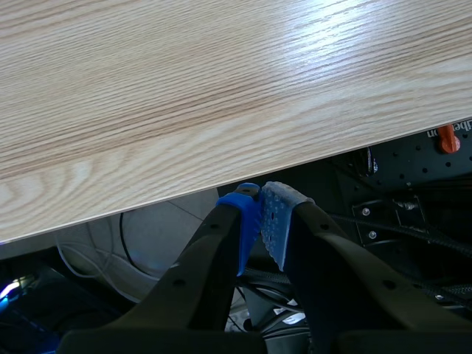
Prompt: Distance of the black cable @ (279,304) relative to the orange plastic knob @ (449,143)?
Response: Approximately 284 mm

